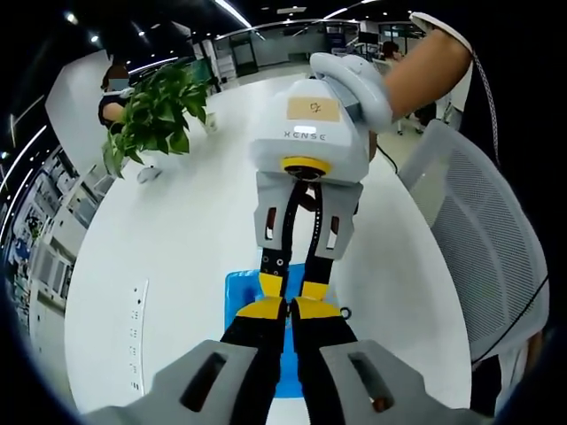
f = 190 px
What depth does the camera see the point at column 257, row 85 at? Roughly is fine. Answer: approximately 47 in
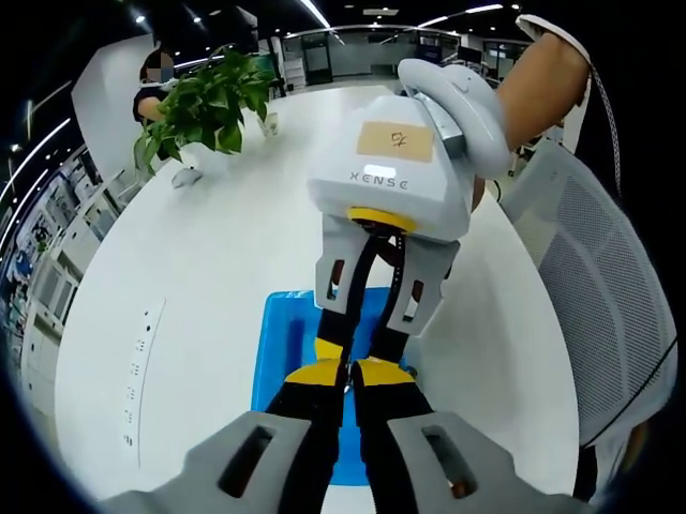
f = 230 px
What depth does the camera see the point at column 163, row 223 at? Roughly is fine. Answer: approximately 16 in
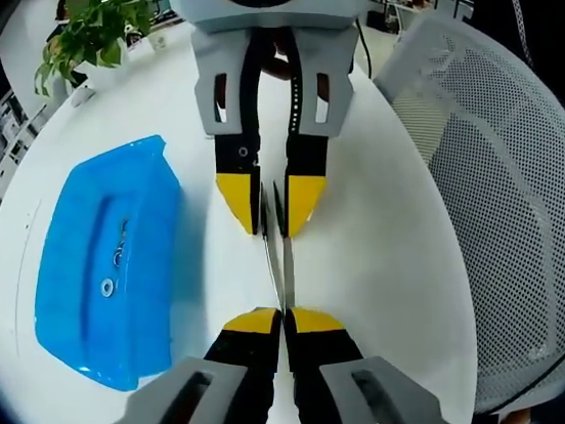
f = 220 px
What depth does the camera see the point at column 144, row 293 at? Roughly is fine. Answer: approximately 4 in
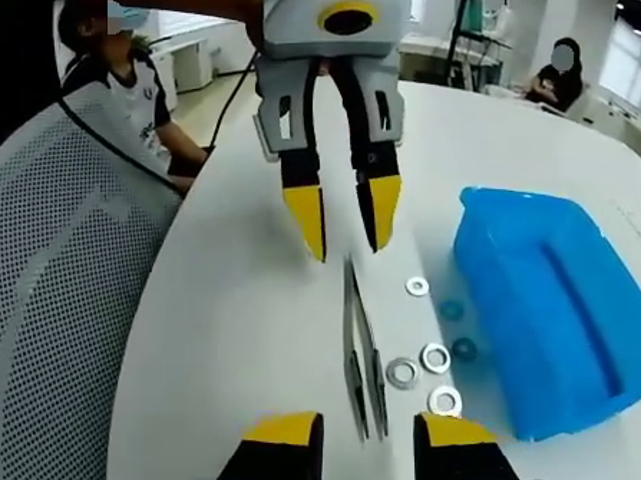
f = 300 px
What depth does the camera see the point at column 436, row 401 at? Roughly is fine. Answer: approximately 5 in
